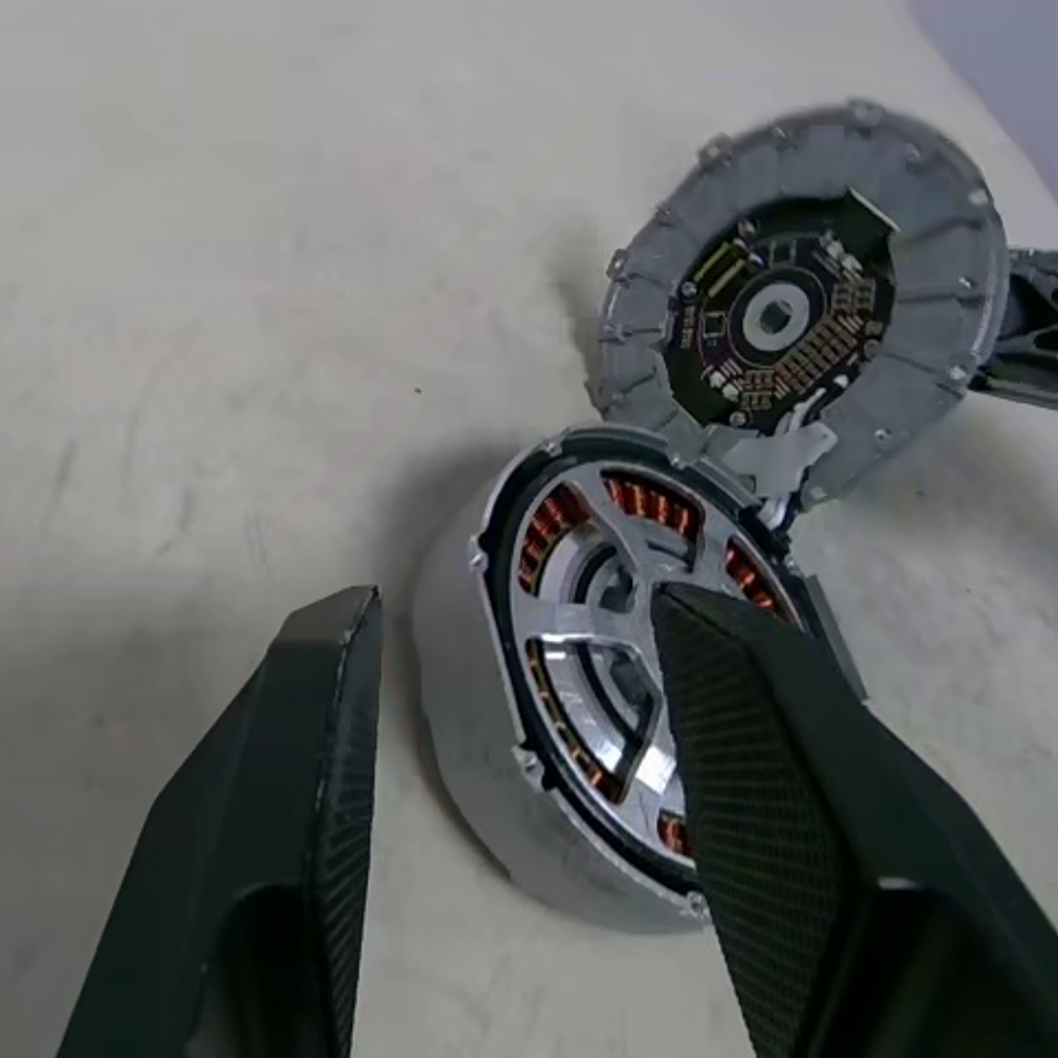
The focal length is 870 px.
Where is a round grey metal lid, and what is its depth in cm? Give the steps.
Position in the image: (805, 307)
Edges: (675, 193), (943, 415)
Size in pixels = √((943 - 675)² + (415 - 193)²) = 348 px
Physical size ≈ 8.1 cm
Distance from the camera = focal length × physical size / size in pixels = 870 × 8.1 / 348 = 20.2 cm
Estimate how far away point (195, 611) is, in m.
0.14
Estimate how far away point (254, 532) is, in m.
0.15
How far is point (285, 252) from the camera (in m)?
0.19
